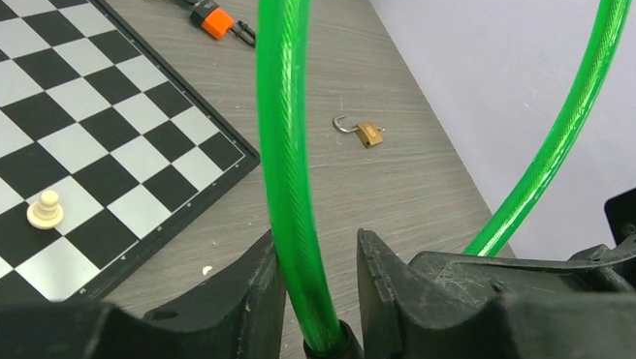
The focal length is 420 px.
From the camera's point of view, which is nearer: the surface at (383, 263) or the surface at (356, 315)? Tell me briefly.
The surface at (383, 263) is nearer the lens.
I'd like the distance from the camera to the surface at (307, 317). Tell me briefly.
Approximately 116 mm.
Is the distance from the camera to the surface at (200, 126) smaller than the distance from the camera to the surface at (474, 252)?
no
